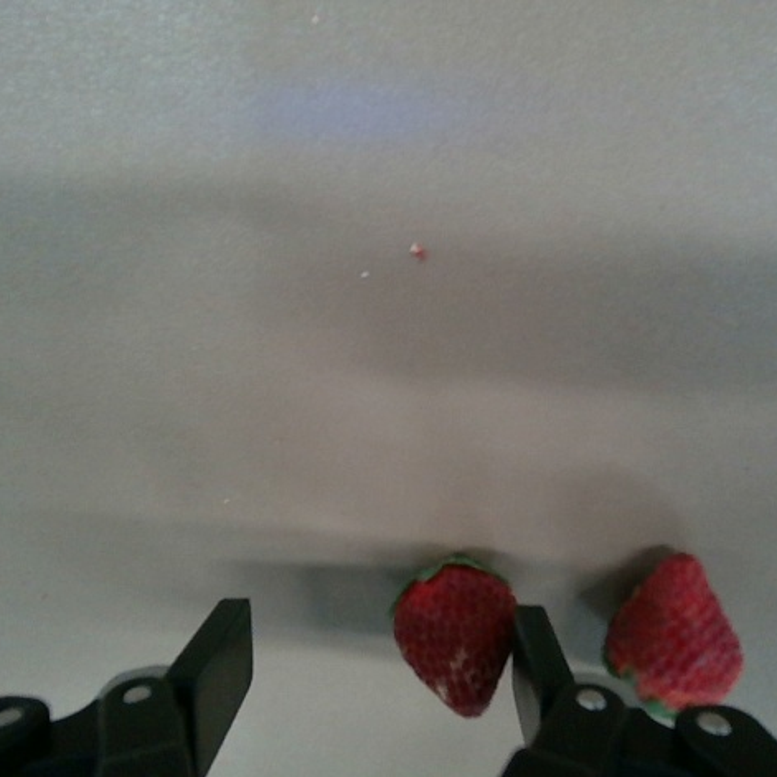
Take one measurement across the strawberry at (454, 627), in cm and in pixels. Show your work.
Physical size ≈ 3.1 cm
Opposite edges: (425, 685), (483, 570)
Apparent size = √((483 − 425)² + (685 − 570)²) = 129 px
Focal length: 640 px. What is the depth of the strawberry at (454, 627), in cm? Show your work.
Distance = focal length × physical size / apparent size = 640 × 3.1 / 129 = 15.4 cm
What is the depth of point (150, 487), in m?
0.162
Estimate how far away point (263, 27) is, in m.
0.125
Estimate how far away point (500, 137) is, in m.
0.130
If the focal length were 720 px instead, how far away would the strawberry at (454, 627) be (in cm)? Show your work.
Distance = focal length × physical size / apparent size = 720 × 3.1 / 129 = 17.3 cm
